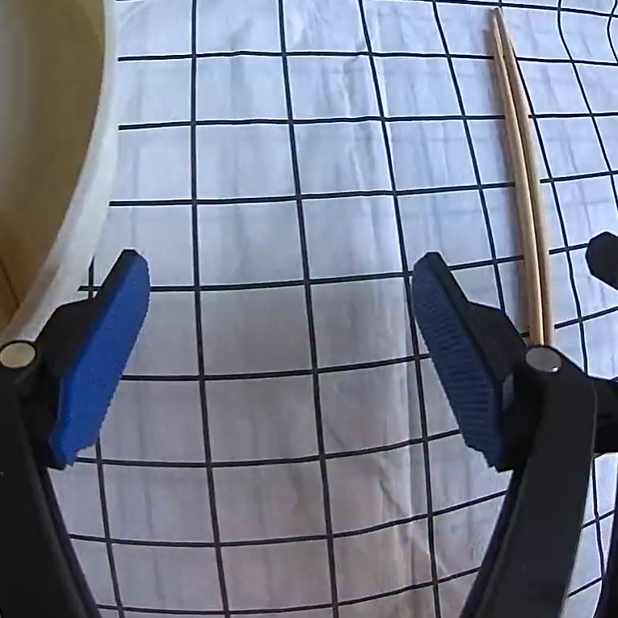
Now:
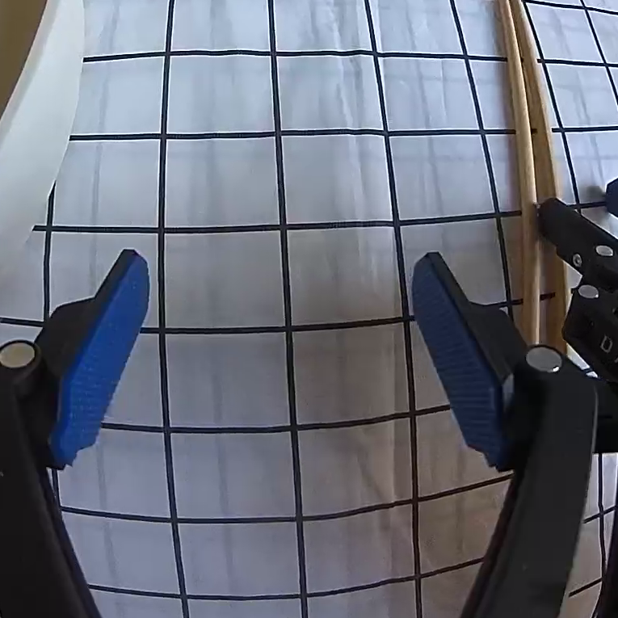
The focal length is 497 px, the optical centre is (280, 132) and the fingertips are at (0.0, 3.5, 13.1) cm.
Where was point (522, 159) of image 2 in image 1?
[521, 207]
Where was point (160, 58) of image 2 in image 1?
[186, 127]
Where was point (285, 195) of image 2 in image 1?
[307, 253]
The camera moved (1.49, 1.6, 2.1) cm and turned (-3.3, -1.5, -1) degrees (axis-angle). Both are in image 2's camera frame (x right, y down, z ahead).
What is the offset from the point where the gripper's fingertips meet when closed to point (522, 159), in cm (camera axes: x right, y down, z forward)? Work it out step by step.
In image 1: (521, 207)
Lens distortion: too large to triangulate
Depth by eye ≈ 20.7 cm
Right of the camera ≈ 11.0 cm
Down from the camera ≈ 1.2 cm
From the fingertips = (right, down, depth) − fingertips = (11.0, 1.2, 20.7) − (0.0, 3.5, 13.1) = (11.0, -2.3, 7.6) cm
Between the fingers? no
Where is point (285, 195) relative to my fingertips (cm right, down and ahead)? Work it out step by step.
In image 1: (307, 253)
Lens distortion: small
Corrected for the turn = (307, 253) rotated by (3.3, 1.5, 1) degrees = (318, 224)
Parallax in x = 318 − 285 = 33 px
Pixels from centre = 318 − 280 = 38 px
Depth = (focal length × move right − pixels from centre × move ahead) ÷ parallax = (497 × 1.49 − 38 × 2.1) ÷ 33 = (740.53 − 79.8) ÷ 33 = 660.73 ÷ 33 = 20.0 cm
Right of the camera = (x − centre x) × depth ÷ focal length = (285 − 280) × 20.0 ÷ 497 = 0.2 cm
Down from the camera = (y − centre y) × depth ÷ focal length = (195 − 132) × 20.0 ÷ 497 = 2.5 cm
From the fingertips = (right, down, depth) − fingertips = (0.2, 2.5, 20.0) − (0.0, 3.5, 13.1) = (0.2, -1.0, 6.9) cm
Between the fingers? no
